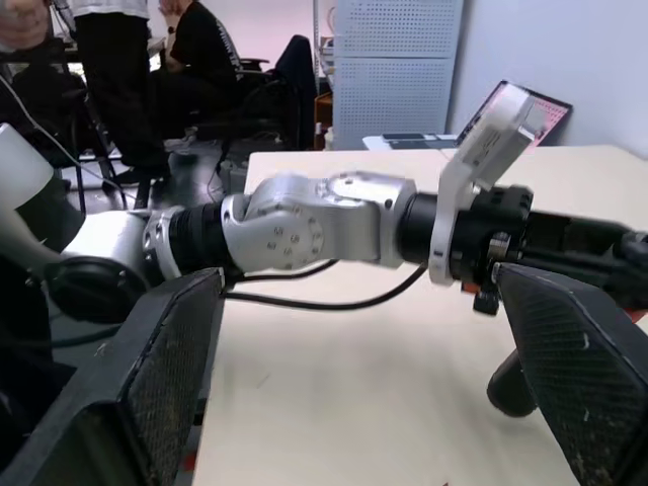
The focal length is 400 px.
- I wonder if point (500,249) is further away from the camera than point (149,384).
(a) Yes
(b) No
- a
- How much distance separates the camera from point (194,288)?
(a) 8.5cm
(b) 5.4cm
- a
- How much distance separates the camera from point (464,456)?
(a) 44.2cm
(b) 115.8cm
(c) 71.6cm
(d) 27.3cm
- d
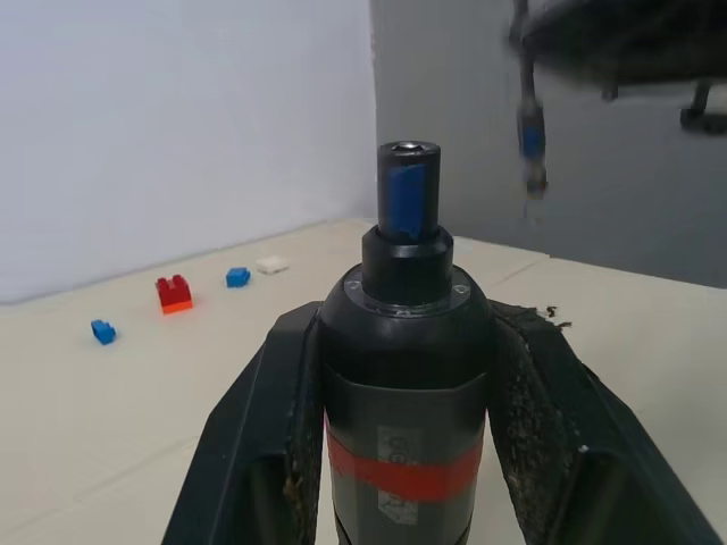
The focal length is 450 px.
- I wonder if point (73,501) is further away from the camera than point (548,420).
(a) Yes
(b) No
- a
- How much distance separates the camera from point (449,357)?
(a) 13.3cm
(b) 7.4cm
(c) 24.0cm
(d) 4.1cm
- b
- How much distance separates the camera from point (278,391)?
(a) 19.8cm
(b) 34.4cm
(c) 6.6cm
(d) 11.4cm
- c
